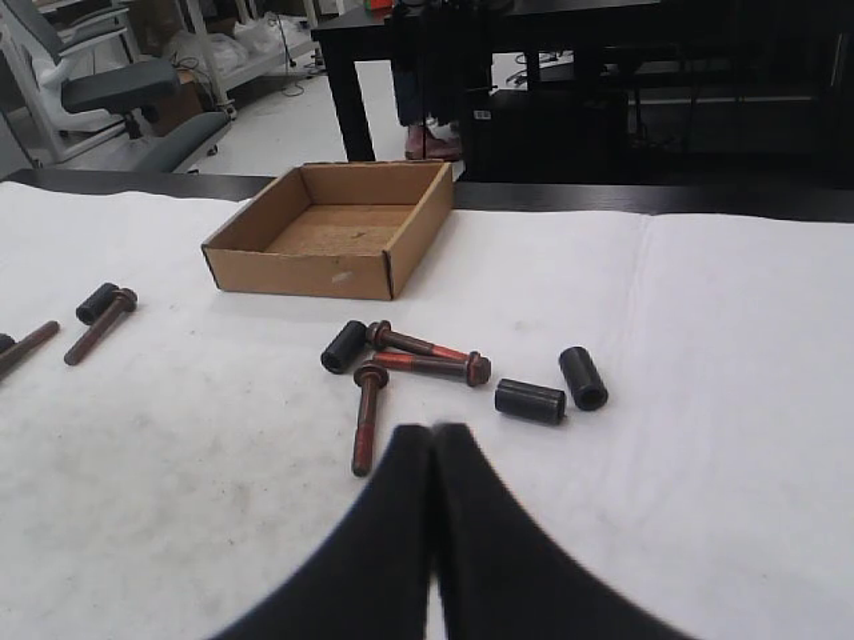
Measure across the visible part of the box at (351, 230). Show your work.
True size ≈ 17.2 cm
Edges: (218, 230), (438, 230)
Size in pixels = 438 − 218 = 220 px
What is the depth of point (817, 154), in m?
1.963
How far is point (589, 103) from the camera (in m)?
1.881
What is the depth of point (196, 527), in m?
0.318
